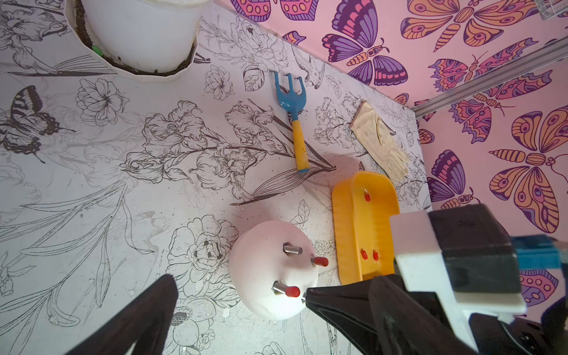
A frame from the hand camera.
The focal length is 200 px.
Q: Depth check: is point x=43, y=167 in front of point x=409, y=192 from the camera's point of view? True or false?
A: true
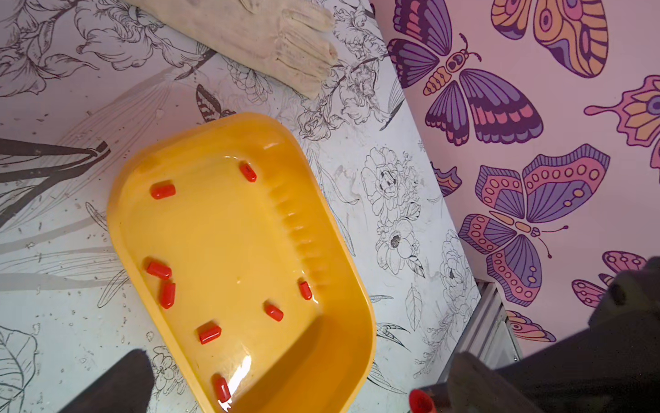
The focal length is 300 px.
Q: Depth check: is point x=261, y=343 in front of point x=19, y=224 from the camera's point of view? True or false?
A: false
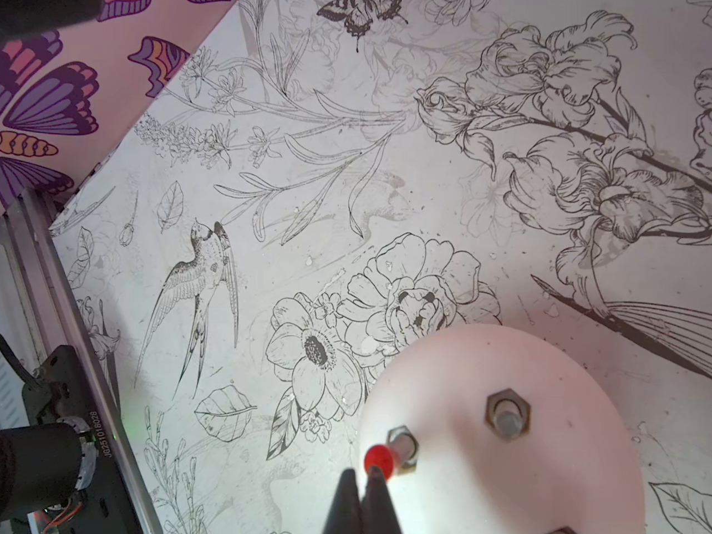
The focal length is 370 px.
Q: Depth check: is point x=284, y=181 in front of point x=435, y=227 from the camera's point of view? True or false?
A: false
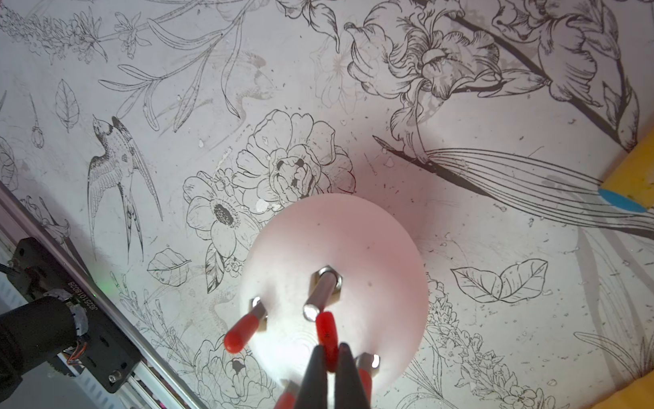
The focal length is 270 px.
Q: Depth check: is point x=422, y=318 in front of point x=451, y=275 from the camera's point of view? True or false?
A: true
